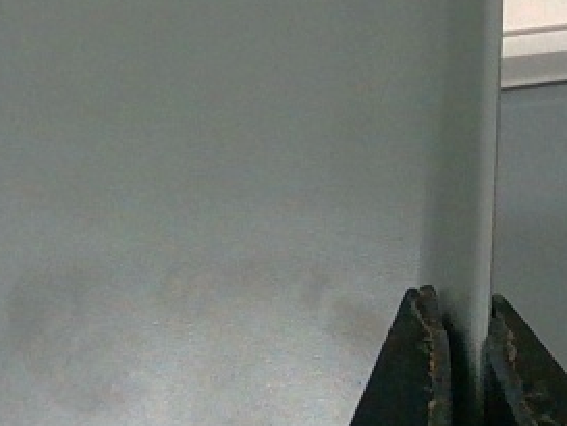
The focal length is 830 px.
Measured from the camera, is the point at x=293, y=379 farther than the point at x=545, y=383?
Yep.
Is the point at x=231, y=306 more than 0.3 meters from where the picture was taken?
Nope.
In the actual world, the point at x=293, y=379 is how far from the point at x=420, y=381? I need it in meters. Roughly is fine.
0.03
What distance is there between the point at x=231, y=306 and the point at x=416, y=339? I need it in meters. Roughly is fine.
0.04
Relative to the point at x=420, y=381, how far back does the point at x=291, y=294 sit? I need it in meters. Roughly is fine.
0.03
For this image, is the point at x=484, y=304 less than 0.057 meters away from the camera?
Nope.
